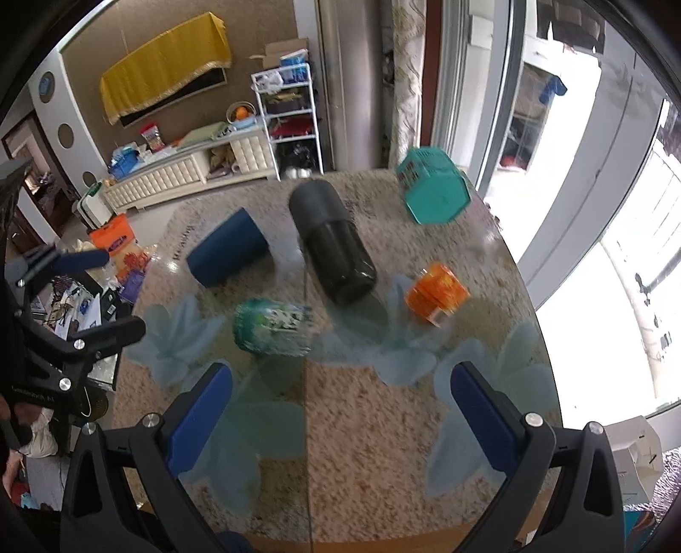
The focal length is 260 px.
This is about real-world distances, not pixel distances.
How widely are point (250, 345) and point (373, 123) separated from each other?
61.01 inches

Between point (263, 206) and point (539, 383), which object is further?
point (263, 206)

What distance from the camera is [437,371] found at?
0.28 m

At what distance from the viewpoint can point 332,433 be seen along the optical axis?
0.25 m

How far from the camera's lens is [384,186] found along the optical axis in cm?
45.7

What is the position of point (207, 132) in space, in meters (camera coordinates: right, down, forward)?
(-0.970, -1.120, 1.434)

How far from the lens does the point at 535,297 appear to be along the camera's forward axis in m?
0.66

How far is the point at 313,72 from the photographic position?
1.12m

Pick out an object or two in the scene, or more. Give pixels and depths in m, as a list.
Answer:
- dark blue cup (229, 254): 0.334 m
- low cabinet (187, 175): 1.619 m
- white shelf rack (290, 123): 1.478 m
- teal hexagonal basket (434, 192): 0.343 m
- small orange cup (436, 294): 0.264 m
- tall black cup (332, 243): 0.300 m

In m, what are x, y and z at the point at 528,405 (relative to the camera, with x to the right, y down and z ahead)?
(0.228, 0.143, 0.237)

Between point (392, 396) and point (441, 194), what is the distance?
0.28 metres

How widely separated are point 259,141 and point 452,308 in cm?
171.3

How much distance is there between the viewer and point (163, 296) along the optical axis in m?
0.36

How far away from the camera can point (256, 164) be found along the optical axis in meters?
1.64

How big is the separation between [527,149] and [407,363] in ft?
6.34

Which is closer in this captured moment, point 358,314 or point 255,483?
point 255,483

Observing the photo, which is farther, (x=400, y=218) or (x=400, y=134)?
(x=400, y=134)

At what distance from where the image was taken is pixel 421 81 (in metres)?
1.03
